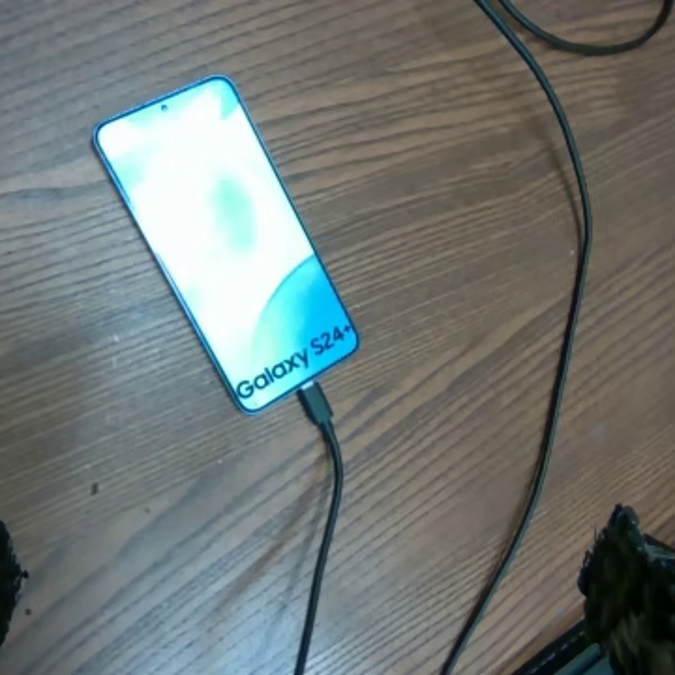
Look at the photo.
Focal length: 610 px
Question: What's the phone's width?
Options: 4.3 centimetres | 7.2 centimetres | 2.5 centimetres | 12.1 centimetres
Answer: 7.2 centimetres

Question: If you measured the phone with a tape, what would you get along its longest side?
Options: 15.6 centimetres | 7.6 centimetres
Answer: 15.6 centimetres

